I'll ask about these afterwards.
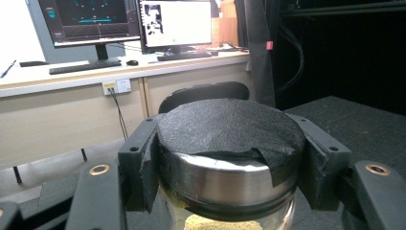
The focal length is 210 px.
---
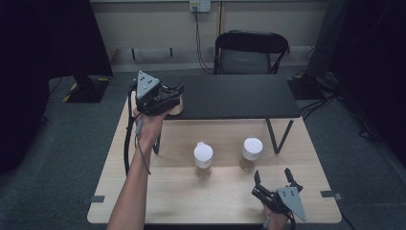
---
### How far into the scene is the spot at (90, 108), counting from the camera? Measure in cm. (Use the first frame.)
131 cm

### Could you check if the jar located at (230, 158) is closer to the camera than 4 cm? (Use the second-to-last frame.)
no

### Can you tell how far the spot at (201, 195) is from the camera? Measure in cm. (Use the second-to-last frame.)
7 cm

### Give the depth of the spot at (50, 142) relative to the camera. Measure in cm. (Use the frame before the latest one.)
127 cm

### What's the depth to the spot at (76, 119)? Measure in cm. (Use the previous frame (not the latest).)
129 cm

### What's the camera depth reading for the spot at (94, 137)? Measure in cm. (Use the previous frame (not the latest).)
138 cm

